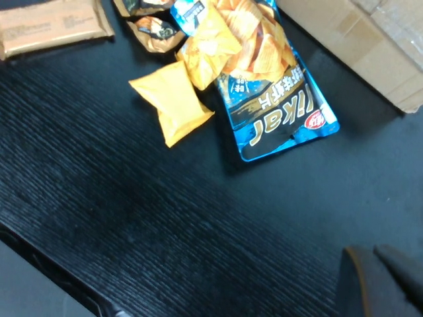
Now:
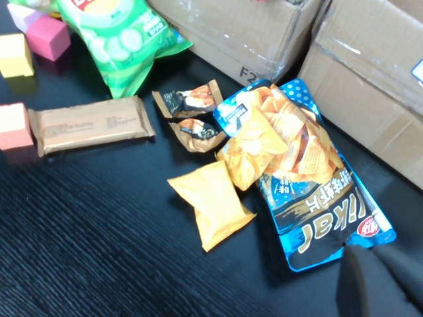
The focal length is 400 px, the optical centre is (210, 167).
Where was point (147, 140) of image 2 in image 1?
[106, 40]
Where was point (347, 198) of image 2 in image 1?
[296, 95]
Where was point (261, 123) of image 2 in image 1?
[217, 22]
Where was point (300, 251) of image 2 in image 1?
[251, 144]
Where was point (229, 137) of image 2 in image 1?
[187, 36]
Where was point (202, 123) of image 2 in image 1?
[160, 22]
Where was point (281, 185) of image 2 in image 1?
[237, 84]
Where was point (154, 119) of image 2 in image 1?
[112, 17]
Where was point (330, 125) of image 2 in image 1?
[288, 20]
